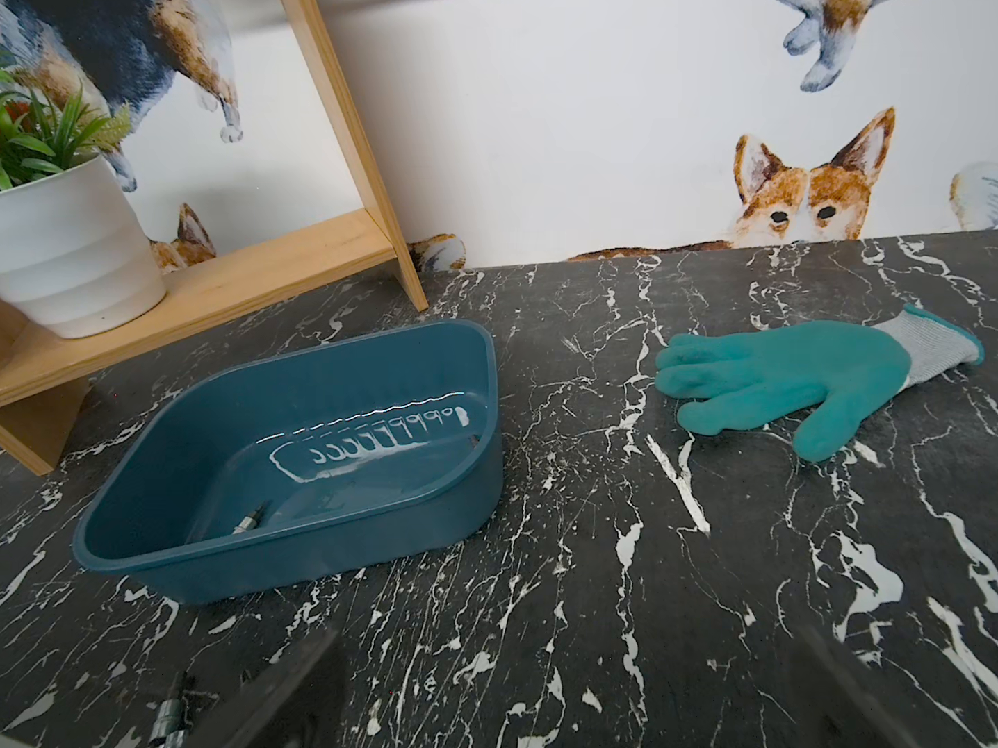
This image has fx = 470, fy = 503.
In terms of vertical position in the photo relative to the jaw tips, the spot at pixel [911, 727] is further down.
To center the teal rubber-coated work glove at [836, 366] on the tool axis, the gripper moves 18.8 cm right and 4.9 cm down.
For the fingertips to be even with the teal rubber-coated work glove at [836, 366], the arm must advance 24.0 cm.
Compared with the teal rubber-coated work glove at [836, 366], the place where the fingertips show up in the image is lower.
